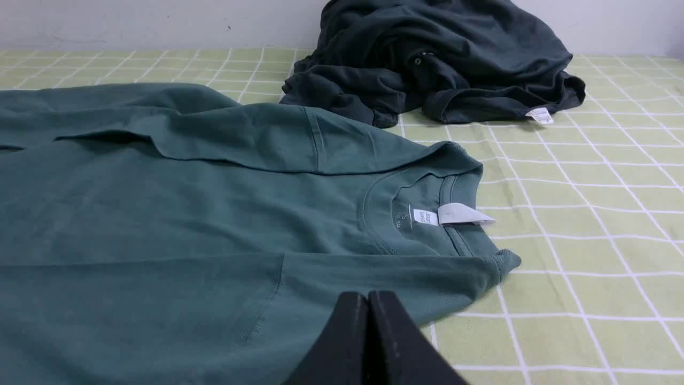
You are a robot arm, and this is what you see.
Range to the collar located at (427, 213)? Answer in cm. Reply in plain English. From where the picture was taken, the collar located at (427, 213) is about 40.9 centimetres away.
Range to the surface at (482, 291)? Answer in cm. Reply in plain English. From where the picture was taken, the surface at (482, 291) is about 33.5 centimetres away.
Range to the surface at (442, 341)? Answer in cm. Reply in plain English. From where the picture was taken, the surface at (442, 341) is about 30.4 centimetres away.
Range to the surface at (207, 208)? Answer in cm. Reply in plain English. From where the picture was taken, the surface at (207, 208) is about 39.6 centimetres away.
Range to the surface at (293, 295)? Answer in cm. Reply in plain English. From where the picture was taken, the surface at (293, 295) is about 32.4 centimetres away.
